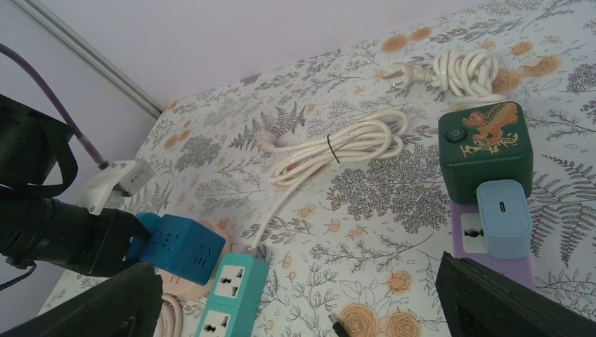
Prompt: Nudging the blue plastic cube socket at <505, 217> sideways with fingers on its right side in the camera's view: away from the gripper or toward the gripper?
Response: toward the gripper

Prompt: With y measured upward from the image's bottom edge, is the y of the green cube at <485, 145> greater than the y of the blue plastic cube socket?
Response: yes

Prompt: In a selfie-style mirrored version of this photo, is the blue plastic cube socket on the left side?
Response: yes

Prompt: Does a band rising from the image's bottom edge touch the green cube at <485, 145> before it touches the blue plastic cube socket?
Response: no

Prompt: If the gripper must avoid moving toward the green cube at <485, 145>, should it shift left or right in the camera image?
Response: left

